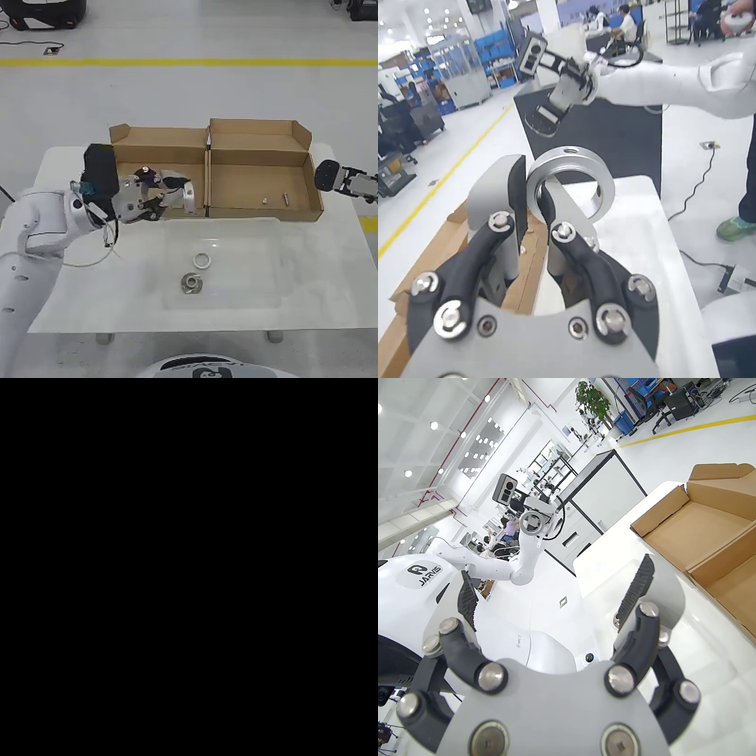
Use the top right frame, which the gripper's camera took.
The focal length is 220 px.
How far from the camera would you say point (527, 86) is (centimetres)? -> 123.5 cm
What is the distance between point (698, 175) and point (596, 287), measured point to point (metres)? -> 1.910 m
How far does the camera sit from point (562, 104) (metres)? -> 0.383 m
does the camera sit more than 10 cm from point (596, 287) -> No
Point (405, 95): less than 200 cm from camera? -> No
